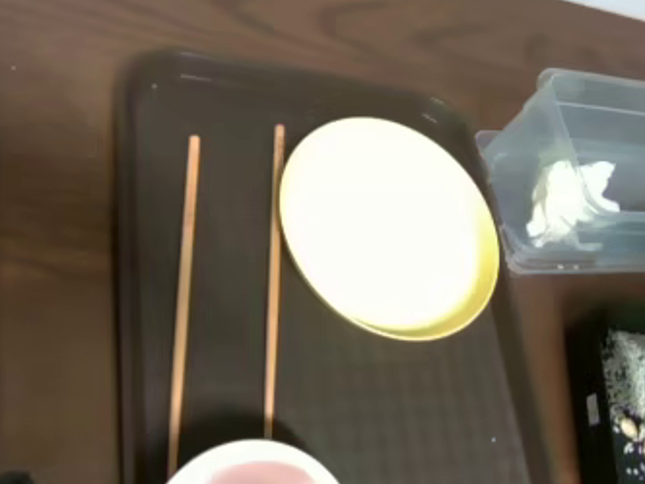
Given the location of the dark brown tray at pixel column 410, row 413, what camera-frame translation (left/right, up/down, forward/back) would bring the yellow plate at pixel column 385, row 216 to it?
Options: 1.4cm right, then 14.3cm up, then 4.9cm back | 1.4cm right, then 14.3cm down, then 4.9cm back
1.4cm right, then 14.3cm down, then 4.9cm back

Is the yellow plate at pixel column 385, row 216 wider than 38cm across?
Options: Yes | No
No

